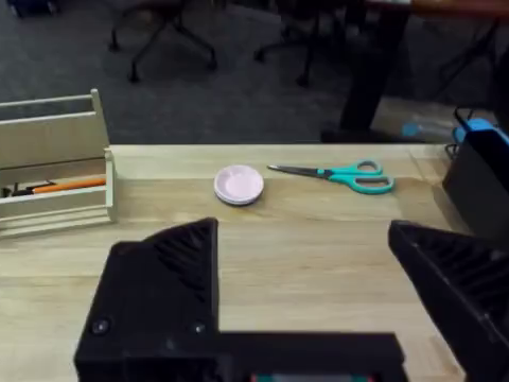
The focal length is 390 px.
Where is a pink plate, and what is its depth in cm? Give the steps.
Position in the image: (239, 181)
Edge pixels: (214, 184), (263, 184)
Apparent size = 263 − 214 = 49 px
True size ≈ 8.0 cm
Depth = focal length × true size / apparent size = 390 × 8.0 / 49 = 63.7 cm
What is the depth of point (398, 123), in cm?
203.2
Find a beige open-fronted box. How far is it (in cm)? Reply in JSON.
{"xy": [44, 149], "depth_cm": 60.3}
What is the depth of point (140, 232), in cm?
58.4
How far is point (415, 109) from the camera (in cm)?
207.4
